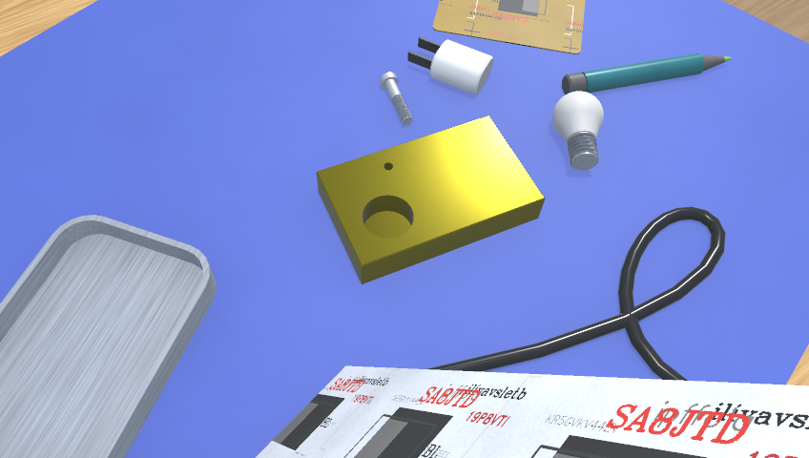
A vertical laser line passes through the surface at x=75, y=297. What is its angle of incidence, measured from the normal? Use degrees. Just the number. 0
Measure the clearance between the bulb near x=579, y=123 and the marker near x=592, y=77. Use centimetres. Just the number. 1
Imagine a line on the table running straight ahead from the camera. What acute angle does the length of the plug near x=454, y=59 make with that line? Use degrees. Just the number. 66
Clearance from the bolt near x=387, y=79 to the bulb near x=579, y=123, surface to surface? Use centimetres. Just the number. 7
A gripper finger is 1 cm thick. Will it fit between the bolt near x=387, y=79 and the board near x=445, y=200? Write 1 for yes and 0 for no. 1
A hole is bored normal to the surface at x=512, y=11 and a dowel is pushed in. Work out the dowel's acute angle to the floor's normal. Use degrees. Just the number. 0
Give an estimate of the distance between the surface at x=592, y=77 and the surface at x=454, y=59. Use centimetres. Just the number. 7
